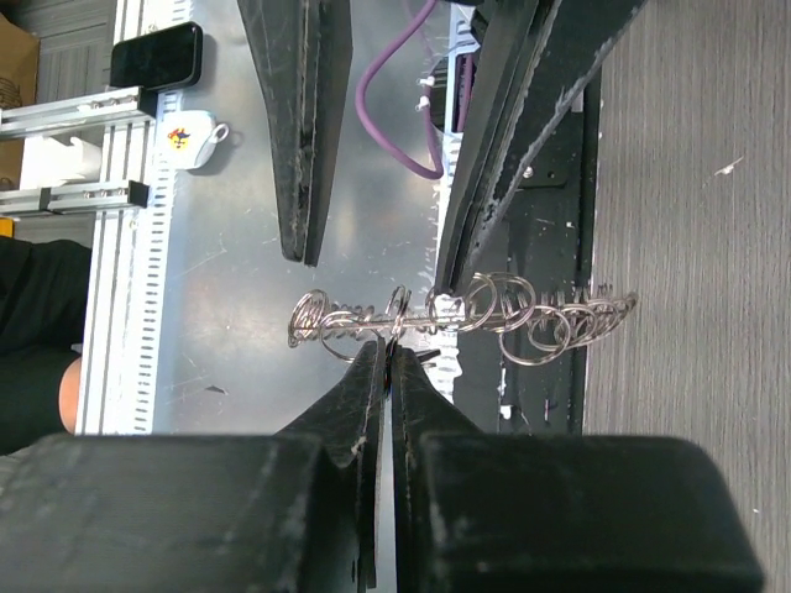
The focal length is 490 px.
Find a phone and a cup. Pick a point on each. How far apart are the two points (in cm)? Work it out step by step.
Phone: pixel (155, 56), depth ≈ 58.5 cm
Cup: pixel (193, 136), depth ≈ 54.0 cm
Difference in the image plane ≈ 13.2 cm
Depth difference = 58.5 − 54.0 = 4.5 cm
Straight-line distance = √(difference in the image plane² + depth difference²) = √(13.2² + 4.5²) = 13.9 cm
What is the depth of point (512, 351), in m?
0.434
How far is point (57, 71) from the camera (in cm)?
179.5
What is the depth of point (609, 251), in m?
0.414
